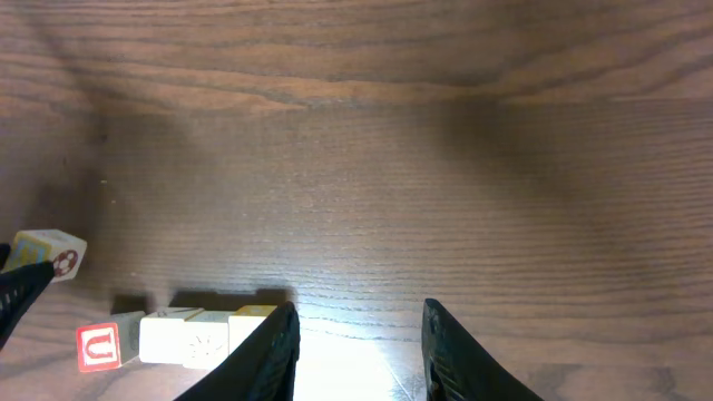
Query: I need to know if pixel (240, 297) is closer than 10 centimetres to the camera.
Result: no
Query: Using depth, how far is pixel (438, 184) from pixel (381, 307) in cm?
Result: approx. 9.6 centimetres
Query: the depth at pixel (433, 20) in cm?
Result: approx. 26.3 centimetres
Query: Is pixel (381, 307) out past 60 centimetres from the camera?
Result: no
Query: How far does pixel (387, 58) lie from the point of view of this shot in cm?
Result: approx. 26.5 centimetres
